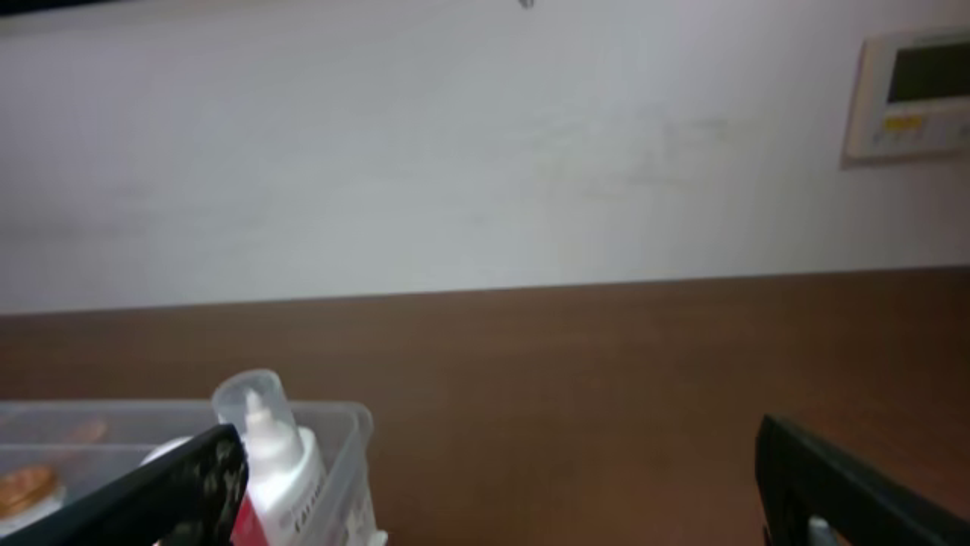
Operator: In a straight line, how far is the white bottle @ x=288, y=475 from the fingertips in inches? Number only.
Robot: 7.1
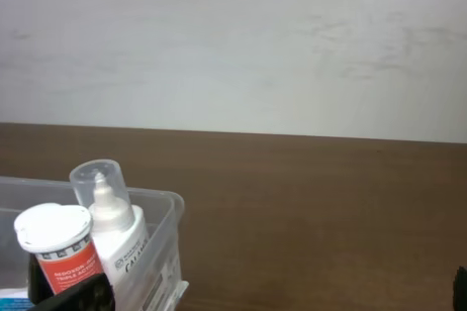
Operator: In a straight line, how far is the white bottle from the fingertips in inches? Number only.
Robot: 6.4
